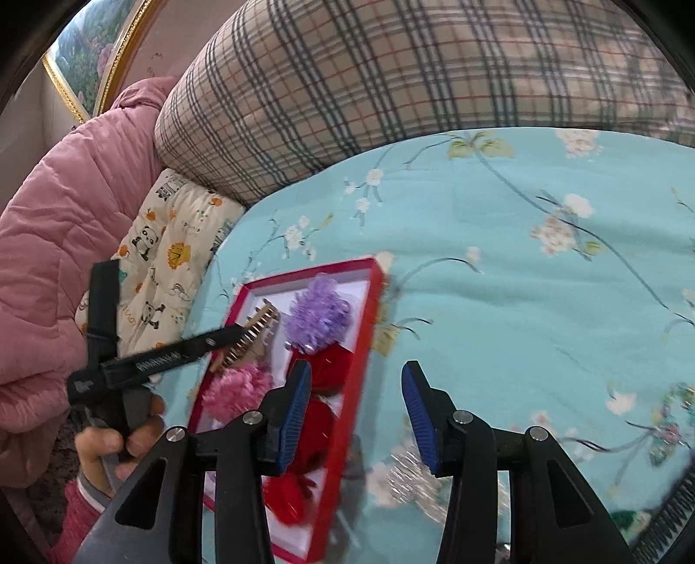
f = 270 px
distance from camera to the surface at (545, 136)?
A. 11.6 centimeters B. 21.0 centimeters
B. 21.0 centimeters
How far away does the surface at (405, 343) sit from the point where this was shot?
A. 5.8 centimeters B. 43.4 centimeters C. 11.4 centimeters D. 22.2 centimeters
D. 22.2 centimeters
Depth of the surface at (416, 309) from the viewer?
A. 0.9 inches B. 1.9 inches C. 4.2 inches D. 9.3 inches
D. 9.3 inches
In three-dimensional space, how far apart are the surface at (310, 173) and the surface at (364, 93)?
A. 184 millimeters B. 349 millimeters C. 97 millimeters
A. 184 millimeters
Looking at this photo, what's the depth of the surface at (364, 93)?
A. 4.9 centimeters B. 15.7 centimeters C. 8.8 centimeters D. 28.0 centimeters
D. 28.0 centimeters
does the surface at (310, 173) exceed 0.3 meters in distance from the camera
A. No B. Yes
B. Yes
